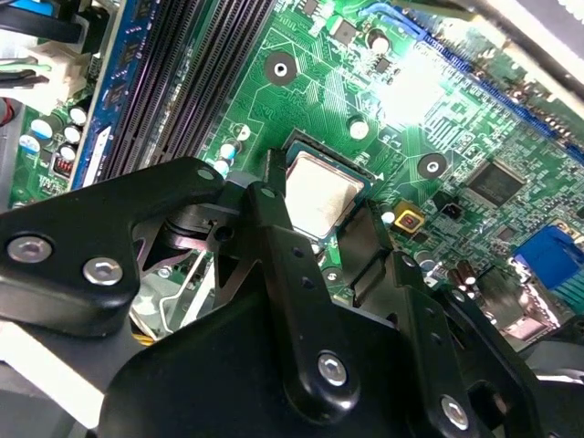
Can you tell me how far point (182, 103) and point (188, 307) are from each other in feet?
0.341

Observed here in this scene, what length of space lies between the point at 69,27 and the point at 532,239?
0.205 meters

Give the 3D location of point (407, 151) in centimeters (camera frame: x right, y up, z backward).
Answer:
(4.9, 2.8, -15.1)

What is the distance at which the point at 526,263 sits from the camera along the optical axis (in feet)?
0.571

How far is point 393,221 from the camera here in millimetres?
164

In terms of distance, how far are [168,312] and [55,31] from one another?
0.472ft

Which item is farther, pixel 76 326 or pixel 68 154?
pixel 68 154

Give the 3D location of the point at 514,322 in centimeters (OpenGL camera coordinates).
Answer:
(10.1, -4.8, -16.1)

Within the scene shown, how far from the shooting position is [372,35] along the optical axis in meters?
0.127

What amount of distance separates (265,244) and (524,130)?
123 mm

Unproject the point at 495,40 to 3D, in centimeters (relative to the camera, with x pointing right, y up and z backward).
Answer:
(3.6, 3.1, -6.2)

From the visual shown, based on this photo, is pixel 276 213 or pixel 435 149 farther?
pixel 435 149

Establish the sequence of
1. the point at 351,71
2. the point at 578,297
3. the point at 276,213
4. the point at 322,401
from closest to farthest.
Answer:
the point at 322,401
the point at 276,213
the point at 351,71
the point at 578,297

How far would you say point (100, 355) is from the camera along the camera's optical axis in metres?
0.061

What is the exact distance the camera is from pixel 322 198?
154mm

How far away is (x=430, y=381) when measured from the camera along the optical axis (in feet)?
0.237

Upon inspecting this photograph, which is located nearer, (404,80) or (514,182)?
(404,80)

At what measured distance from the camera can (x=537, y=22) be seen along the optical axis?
6.1 centimetres

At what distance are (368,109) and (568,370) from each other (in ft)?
0.402

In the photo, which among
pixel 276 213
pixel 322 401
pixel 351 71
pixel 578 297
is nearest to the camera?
pixel 322 401

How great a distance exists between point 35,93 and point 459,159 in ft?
0.525

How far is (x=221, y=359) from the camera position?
0.205ft

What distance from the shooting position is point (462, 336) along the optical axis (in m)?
0.110
